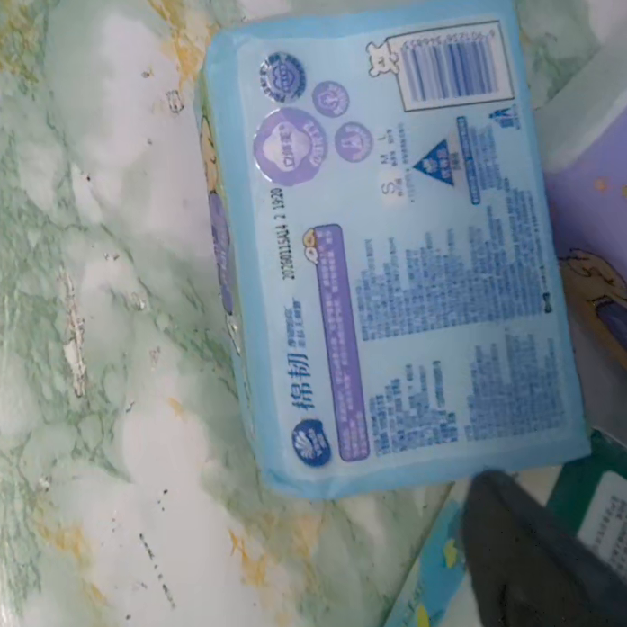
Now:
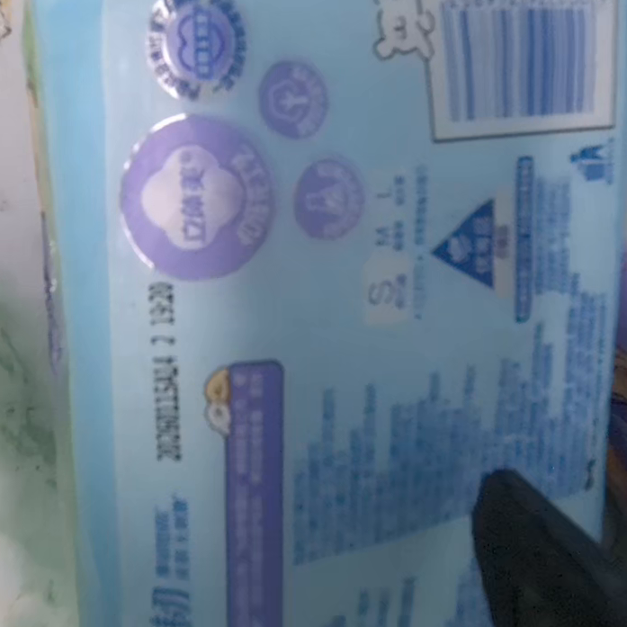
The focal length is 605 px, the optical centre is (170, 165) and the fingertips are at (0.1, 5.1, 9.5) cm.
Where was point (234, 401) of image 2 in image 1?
[318, 246]
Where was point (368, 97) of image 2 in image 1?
[368, 94]
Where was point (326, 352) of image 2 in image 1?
[363, 219]
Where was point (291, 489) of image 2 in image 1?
[355, 296]
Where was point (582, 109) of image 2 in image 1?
[492, 91]
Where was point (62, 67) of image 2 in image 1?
[221, 98]
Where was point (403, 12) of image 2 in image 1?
[381, 54]
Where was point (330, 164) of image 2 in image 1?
[352, 125]
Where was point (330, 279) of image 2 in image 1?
[360, 181]
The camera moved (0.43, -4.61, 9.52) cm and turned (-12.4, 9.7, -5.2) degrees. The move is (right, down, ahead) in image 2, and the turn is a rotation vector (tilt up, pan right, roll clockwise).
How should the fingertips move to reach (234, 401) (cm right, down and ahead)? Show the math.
In image 1: (318, 246)
Lens distortion: small
With the camera's turn undone = (318, 246) rotated by (12.4, -9.7, 5.2) degrees = (210, 122)
Disparity in y = 122 - 401 = -279 px
Pixels from centre = 122 - 165 = -43 px
Depth = (focal length * move down - pixels from centre * move ahead) / disparity = (605 * (-4.61) - (-43) * 9.52) / (-279) = (-2789.05 - (-409.36)) / (-279) = -2379.69 / (-279) = 8.5 cm
Right of the camera: about 0.9 cm
Down from the camera: about 3.1 cm
Offset = (right, down, depth) - fingertips = (0.9, 3.1, 8.5) - (0.1, 5.1, 9.5) = (0.8, -2.0, -1.0) cm
Between the fingers? no
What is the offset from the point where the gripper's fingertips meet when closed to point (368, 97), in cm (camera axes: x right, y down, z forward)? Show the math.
In image 1: (368, 94)
Lens distortion: small
With the camera's turn undone = (368, 94) rotated by (12.4, -9.7, 5.2) degrees = (277, -24)
Disparity in y = -24 - 97 = -121 px
Pixels from centre = -24 - 165 = -189 px
Depth = (focal length * move down - pixels from centre * move ahead) / disparity = (605 * (-4.61) - (-189) * 9.52) / (-121) = (-2789.05 - (-1799.28)) / (-121) = -989.77 / (-121) = 8.2 cm
Right of the camera = (x - centre x) * depth / focal length = (368 - 170) * 8.2 / 605 = 2.7 cm
Down from the camera = (y - centre y) * depth / focal length = (97 - 165) * 8.2 / 605 = -0.9 cm
Offset = (right, down, depth) - fingertips = (2.7, -0.9, 8.2) - (0.1, 5.1, 9.5) = (2.6, -6.0, -1.3) cm
Between the fingers? no
